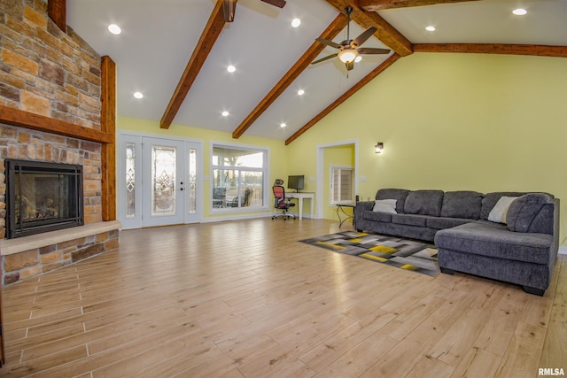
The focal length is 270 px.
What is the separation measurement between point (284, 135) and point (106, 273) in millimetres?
6346

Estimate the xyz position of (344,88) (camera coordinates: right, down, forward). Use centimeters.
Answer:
(155, -257, 681)

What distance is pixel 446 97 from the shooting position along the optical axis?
210 inches

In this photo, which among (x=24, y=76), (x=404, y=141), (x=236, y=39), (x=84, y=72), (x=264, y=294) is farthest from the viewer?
(x=404, y=141)

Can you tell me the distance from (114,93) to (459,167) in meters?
6.25

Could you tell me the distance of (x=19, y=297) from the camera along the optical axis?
2424 millimetres

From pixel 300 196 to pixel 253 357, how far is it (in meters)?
6.20

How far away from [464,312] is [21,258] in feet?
14.0

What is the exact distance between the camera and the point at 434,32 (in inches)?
190

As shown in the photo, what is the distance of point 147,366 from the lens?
1532 mm

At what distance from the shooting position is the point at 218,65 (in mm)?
5023

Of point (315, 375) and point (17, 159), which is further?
point (17, 159)

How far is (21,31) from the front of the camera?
2.96 metres

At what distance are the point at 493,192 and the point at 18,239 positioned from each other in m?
6.76

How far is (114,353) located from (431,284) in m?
2.82

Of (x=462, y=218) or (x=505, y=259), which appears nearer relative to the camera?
(x=505, y=259)

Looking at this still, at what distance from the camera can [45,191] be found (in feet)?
11.0

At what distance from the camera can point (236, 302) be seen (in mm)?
2348

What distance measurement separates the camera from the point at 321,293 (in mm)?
2541

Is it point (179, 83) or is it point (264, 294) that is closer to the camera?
point (264, 294)

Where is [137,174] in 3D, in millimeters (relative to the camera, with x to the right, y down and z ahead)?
(-3269, -318, 5996)

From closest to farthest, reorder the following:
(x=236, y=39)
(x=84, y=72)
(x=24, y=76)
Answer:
(x=24, y=76)
(x=84, y=72)
(x=236, y=39)

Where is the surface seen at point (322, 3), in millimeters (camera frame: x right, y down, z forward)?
(637, -3004, 4316)
